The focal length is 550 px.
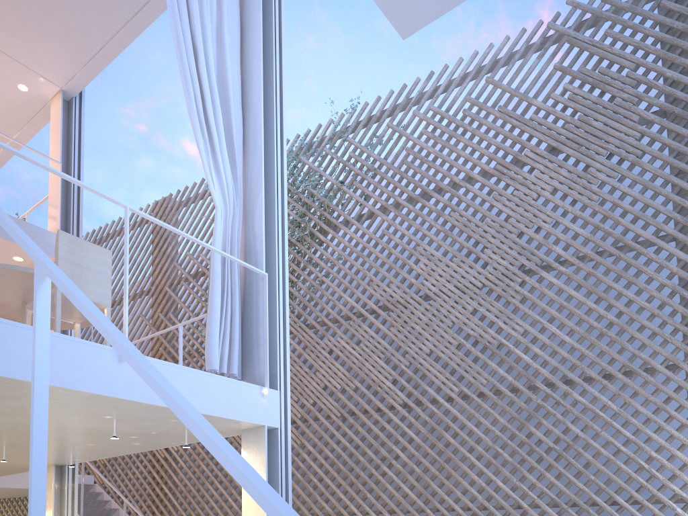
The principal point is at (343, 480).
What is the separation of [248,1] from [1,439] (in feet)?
7.61

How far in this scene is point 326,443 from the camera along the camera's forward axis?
4390 mm

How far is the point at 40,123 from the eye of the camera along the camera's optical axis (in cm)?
397

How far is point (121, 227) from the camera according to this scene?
5911 mm

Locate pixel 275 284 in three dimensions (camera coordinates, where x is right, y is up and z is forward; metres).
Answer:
(-0.31, 0.87, 2.47)

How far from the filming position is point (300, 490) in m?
4.42

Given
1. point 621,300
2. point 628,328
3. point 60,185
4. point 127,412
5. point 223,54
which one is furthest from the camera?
point 621,300

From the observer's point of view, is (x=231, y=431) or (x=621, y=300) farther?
(x=621, y=300)

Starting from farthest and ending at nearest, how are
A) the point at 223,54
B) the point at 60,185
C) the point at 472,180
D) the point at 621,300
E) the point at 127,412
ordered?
the point at 621,300
the point at 472,180
the point at 60,185
the point at 223,54
the point at 127,412

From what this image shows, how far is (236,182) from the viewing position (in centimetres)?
248

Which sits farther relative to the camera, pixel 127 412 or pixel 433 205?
pixel 433 205

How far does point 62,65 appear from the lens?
3485 mm

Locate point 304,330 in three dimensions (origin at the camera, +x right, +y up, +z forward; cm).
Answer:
(-34, 127, 468)

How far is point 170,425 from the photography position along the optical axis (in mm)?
2299

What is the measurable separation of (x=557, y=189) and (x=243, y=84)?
82.3 inches

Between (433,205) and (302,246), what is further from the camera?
(302,246)

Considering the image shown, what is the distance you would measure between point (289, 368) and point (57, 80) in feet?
9.44

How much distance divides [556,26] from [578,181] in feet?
3.58

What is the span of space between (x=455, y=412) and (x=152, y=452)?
3103mm

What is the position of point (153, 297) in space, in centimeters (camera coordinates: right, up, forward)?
(-192, 184, 556)

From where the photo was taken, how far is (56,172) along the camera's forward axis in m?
1.67

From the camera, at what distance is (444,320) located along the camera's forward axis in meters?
3.87

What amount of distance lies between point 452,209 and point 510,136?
56cm
